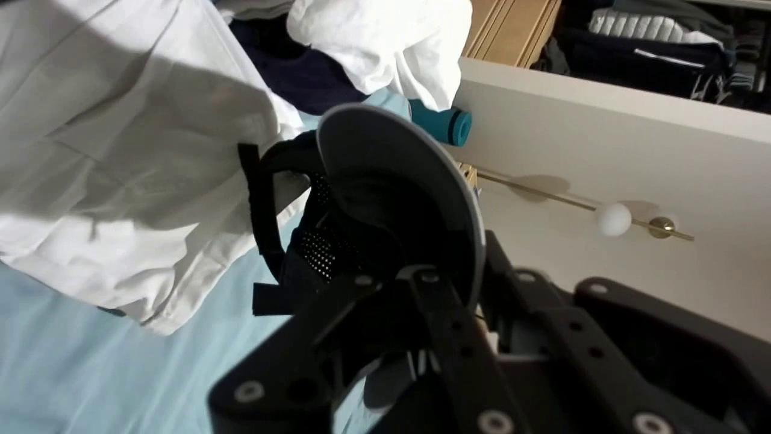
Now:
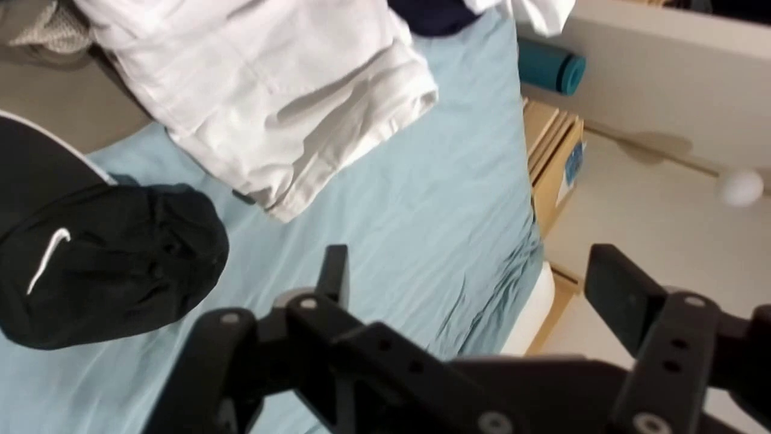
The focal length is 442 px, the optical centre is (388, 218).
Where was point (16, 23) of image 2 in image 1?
out of view
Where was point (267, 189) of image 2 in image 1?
[142, 300]
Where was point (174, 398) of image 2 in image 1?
on the gripper
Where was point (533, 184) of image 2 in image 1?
hidden
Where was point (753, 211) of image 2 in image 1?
[626, 239]
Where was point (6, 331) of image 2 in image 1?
out of view
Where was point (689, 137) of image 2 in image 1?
[567, 178]
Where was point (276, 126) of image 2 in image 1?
[148, 228]
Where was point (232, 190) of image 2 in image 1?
[96, 307]
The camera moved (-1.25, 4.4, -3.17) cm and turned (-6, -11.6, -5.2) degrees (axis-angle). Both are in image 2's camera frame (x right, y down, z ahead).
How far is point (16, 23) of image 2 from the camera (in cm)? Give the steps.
Match in image 1: out of view, so can't triangulate
Estimated depth ≈ 25.3 cm
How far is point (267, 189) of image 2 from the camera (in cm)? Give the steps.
Match in image 1: (142, 300)
Lens distortion: small
Without the rotation = (142, 300) rotated by (6, 11.6, 5.2) degrees = (247, 231)
Disparity in y = 231 - 189 = 42 px
Pixels from centre = 231 - 218 = 13 px
Depth = (focal length · move down - pixels from centre · move ahead) / disparity = (442 · 4.4 - 13 · (-3.17)) / 42 = (1944.8 - (-41.21)) / 42 = 1986.01 / 42 = 47.3 cm
